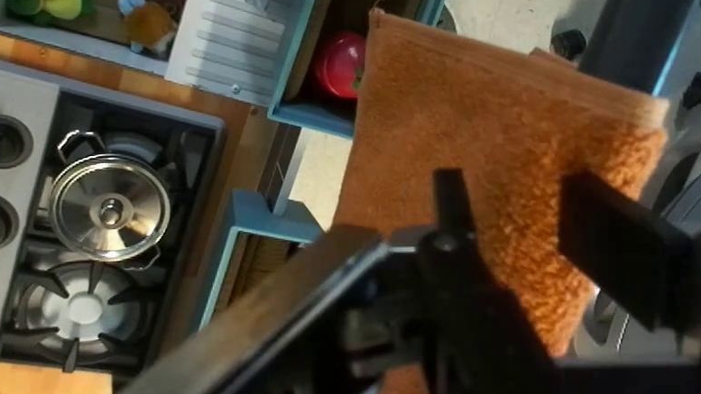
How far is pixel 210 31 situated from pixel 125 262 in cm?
22.3

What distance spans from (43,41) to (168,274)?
236mm

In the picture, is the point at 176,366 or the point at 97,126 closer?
the point at 176,366

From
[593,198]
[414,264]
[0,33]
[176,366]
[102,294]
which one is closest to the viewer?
[176,366]

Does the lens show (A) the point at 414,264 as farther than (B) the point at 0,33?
No

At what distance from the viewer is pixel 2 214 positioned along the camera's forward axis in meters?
0.613

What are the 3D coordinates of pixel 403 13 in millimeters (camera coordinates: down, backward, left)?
(-138, -484, -40)

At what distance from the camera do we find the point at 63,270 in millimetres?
637

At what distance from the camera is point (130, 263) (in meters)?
0.632

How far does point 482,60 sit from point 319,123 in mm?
320

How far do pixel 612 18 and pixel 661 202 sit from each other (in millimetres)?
883

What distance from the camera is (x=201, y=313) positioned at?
539mm

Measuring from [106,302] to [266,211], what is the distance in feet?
0.639

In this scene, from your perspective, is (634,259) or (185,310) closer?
(634,259)

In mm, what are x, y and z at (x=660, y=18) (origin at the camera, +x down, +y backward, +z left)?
(-44, -152, -76)

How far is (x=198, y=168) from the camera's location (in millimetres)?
632

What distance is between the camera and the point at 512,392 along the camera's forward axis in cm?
8.7

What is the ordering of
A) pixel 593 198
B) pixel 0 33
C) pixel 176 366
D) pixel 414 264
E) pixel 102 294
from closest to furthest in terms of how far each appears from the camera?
pixel 176 366 → pixel 414 264 → pixel 593 198 → pixel 0 33 → pixel 102 294

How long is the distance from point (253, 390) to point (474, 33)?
1107 mm

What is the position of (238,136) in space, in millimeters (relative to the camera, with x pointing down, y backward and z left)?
(-58, -639, 105)

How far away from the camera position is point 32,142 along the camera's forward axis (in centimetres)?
59.7

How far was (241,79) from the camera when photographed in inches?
24.39

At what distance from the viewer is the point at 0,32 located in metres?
0.579
